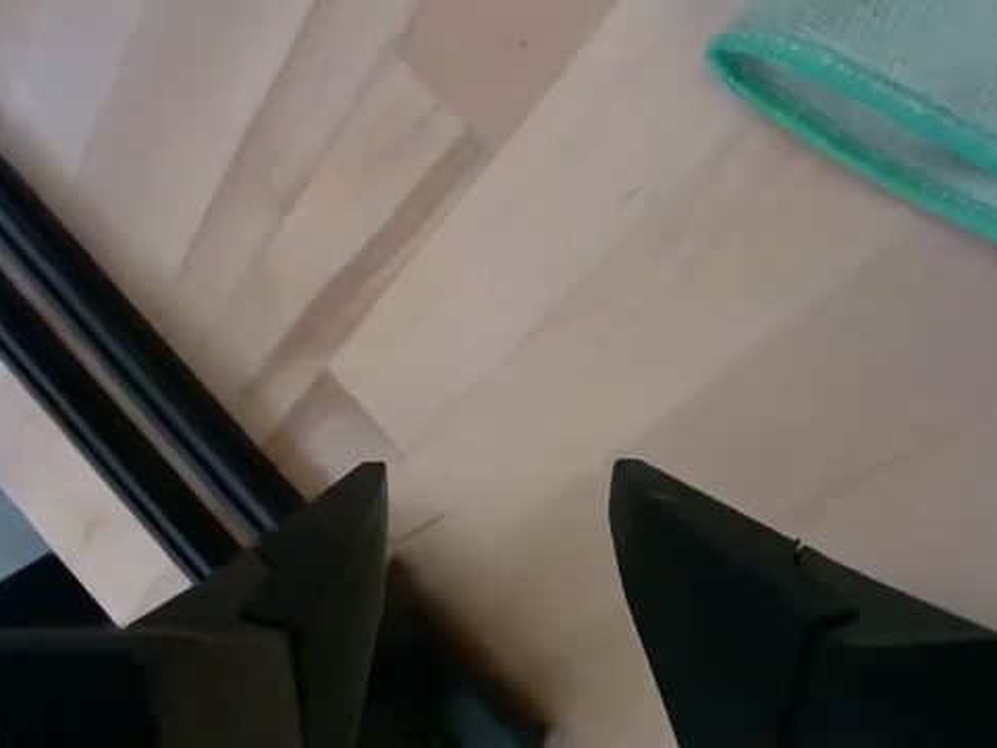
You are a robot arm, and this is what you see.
How far ahead along the tool axis is the black frame rail @ (36, 356) from the TCP in centimeters? Number only. 21.4
I need to line up with the black frame rail @ (36, 356). How far sideways in centimeters? Number only. Count right as positive. -20.5
